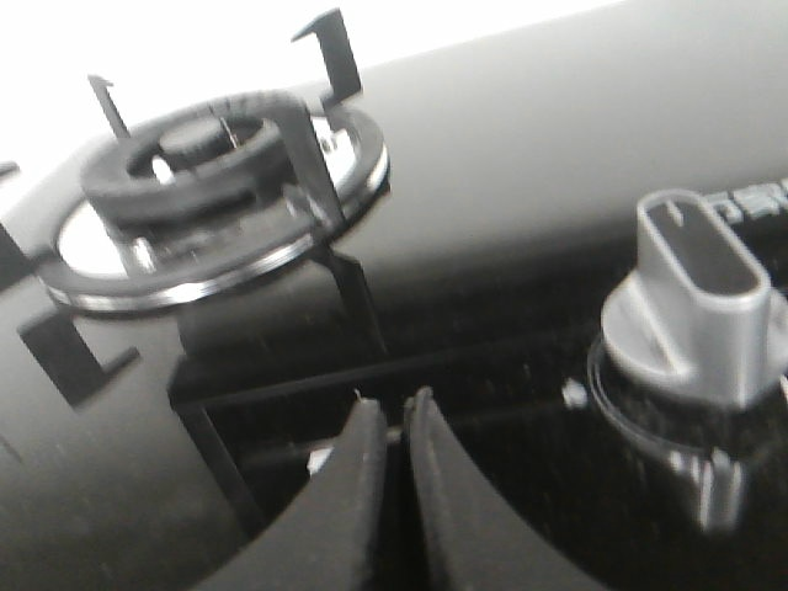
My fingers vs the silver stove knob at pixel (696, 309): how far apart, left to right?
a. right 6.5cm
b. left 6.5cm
a
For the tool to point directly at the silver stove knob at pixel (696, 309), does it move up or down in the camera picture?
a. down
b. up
b
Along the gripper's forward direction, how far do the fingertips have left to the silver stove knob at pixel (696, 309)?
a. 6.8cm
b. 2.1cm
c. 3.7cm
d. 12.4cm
b
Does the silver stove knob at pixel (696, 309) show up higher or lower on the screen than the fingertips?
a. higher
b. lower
a
